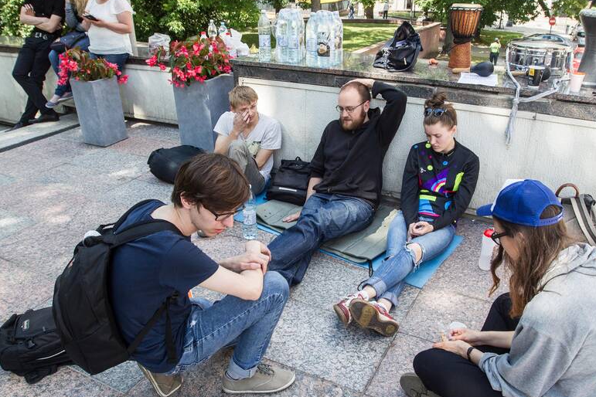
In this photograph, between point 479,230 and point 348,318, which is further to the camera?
point 479,230

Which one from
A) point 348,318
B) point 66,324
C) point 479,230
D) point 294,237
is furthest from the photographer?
point 479,230

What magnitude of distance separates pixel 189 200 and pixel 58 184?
404 centimetres

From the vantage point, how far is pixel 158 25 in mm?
12367

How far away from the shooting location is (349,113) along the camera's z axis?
164 inches

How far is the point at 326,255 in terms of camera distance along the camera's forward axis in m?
4.02

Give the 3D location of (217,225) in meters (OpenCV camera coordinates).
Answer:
(-0.34, 0.12, 2.12)

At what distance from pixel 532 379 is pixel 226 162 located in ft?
5.06

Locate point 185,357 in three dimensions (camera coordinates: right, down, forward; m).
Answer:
(-0.52, 0.75, 2.33)

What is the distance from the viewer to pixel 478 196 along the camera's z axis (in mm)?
4429

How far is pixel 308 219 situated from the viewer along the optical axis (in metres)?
3.81

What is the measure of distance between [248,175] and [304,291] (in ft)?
4.98

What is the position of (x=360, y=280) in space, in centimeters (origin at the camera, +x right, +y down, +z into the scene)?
(48, 63, 366)

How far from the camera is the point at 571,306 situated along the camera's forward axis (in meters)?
1.70

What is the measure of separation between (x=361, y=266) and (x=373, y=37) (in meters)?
19.2

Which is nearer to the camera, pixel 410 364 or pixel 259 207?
pixel 410 364

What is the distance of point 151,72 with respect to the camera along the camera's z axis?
286 inches

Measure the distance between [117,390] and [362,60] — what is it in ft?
12.7

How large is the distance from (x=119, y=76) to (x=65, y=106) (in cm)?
173

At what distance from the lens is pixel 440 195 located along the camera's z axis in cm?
387

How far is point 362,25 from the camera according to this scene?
2703 centimetres

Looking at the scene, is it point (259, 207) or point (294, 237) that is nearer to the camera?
point (294, 237)

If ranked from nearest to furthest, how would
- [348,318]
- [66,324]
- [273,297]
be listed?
[66,324] < [273,297] < [348,318]
